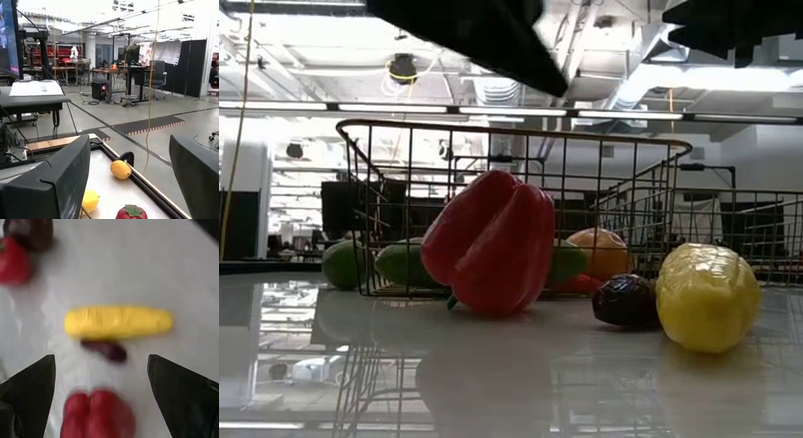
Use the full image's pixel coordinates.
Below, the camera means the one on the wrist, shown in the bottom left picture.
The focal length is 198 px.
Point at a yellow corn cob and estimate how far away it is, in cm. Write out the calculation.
Location: (118, 322)
Edge pixels: (64, 323), (173, 323)
Span in the image = 173 - 64 = 109 px
Real span ≈ 11.8 cm
Distance from the camera = focal length × real span / span in the image = 198 × 11.8 / 109 = 21.4 cm
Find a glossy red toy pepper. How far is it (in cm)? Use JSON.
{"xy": [97, 415], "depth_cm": 14.2}
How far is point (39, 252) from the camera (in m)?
0.317
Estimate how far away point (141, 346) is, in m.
0.226
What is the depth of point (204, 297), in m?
0.229
